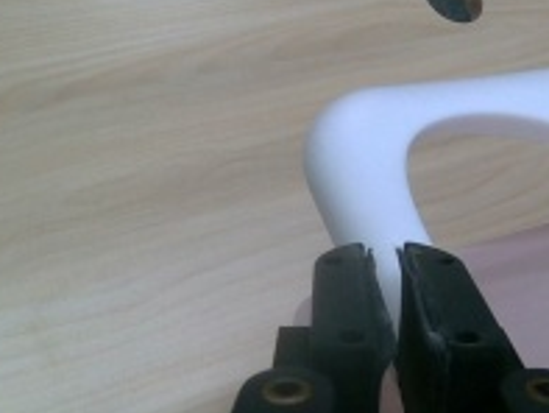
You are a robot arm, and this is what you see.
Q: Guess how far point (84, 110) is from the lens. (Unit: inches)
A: I'd say 13.7 inches.
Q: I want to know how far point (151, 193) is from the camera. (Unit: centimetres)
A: That's 33.6 centimetres.
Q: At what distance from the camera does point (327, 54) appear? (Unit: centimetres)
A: That's 40.1 centimetres.
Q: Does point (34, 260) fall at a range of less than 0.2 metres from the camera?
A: no
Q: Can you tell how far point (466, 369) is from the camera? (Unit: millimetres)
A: It's 75 millimetres away.
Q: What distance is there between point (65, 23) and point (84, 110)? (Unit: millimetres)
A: The distance is about 57 millimetres.
